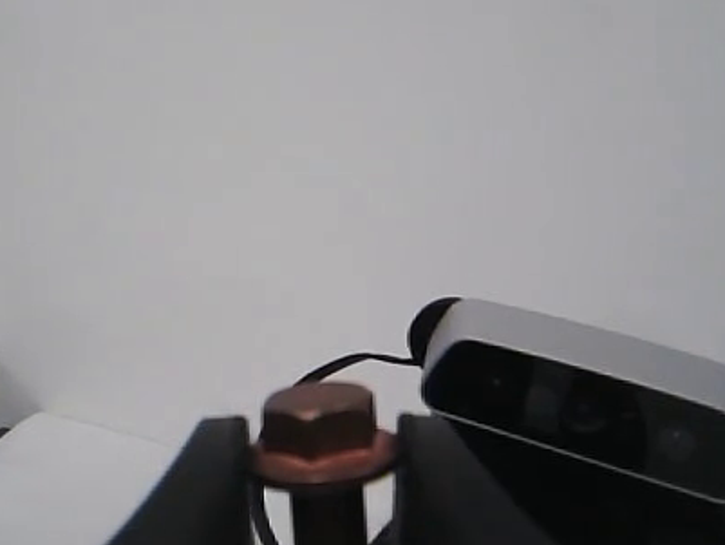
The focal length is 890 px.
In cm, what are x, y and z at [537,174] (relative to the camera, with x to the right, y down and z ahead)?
(14.8, -8.3, 76.4)

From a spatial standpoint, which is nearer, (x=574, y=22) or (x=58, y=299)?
(x=574, y=22)

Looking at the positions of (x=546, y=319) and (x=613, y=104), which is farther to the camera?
(x=613, y=104)

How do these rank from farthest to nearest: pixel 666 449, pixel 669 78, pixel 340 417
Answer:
pixel 669 78 > pixel 666 449 > pixel 340 417

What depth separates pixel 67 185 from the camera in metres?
0.854

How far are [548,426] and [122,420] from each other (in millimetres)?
722

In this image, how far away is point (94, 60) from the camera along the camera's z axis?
0.833m

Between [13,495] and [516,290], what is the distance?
442 mm

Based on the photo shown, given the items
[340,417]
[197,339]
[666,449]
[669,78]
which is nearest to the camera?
[340,417]

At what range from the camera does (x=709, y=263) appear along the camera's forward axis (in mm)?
744

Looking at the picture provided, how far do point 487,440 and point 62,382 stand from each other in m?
0.742

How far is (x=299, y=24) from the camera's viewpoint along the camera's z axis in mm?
791

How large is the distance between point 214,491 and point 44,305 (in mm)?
835

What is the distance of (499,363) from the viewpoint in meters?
0.207

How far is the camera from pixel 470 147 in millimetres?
773

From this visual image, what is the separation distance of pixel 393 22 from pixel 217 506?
0.726 m

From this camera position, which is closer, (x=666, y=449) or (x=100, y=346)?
(x=666, y=449)

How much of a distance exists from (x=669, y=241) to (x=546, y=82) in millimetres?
165

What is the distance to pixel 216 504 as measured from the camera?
9.2 centimetres

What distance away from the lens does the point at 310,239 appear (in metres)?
0.810

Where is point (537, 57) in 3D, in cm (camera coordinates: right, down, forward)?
(14.7, -18.1, 75.4)

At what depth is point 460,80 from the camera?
76.8 centimetres

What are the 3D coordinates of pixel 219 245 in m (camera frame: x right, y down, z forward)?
(-0.134, -0.025, 0.828)
